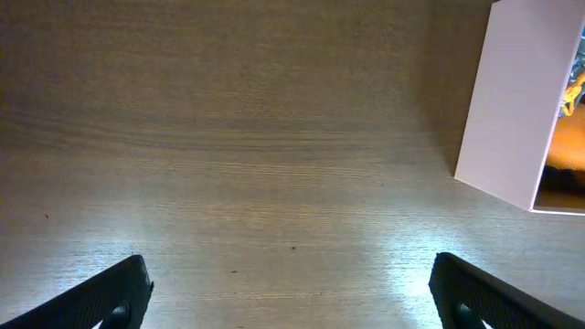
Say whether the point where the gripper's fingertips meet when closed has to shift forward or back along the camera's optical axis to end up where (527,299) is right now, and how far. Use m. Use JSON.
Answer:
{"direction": "back", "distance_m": 0.031}

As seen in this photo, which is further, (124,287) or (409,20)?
(409,20)

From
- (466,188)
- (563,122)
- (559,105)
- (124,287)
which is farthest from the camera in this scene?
(466,188)

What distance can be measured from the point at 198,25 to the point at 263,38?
64mm

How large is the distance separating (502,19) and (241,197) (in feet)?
1.037

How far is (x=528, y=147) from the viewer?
24.2cm

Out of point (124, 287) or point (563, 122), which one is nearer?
point (124, 287)

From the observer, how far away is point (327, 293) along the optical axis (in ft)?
1.194

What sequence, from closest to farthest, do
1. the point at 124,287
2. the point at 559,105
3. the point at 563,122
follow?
the point at 124,287
the point at 559,105
the point at 563,122

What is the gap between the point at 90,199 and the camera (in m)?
0.317

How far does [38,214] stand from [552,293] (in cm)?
63.3

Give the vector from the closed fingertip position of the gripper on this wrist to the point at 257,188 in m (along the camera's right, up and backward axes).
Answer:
(-0.039, 0.008, -0.233)

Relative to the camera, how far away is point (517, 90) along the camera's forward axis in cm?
25.7

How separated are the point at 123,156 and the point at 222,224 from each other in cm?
12.6

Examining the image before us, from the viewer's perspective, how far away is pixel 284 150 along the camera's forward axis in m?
0.320

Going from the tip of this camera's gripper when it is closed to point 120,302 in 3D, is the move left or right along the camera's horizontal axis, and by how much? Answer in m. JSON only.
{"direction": "left", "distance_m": 0.046}

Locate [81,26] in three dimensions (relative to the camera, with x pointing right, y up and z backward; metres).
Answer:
(-0.203, 0.132, -0.280)

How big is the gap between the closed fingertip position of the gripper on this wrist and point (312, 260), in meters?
0.270

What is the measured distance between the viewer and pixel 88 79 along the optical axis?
29.1 centimetres

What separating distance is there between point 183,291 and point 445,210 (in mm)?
325

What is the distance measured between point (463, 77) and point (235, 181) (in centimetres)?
27.1

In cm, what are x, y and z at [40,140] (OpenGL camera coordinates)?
(-25.9, 2.6, -30.0)

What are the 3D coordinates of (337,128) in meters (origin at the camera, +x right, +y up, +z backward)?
(0.047, 0.040, -0.319)

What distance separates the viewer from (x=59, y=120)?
29.7cm

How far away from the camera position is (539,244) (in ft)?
1.216

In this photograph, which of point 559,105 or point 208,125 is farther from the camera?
point 208,125

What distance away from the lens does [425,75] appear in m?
0.313
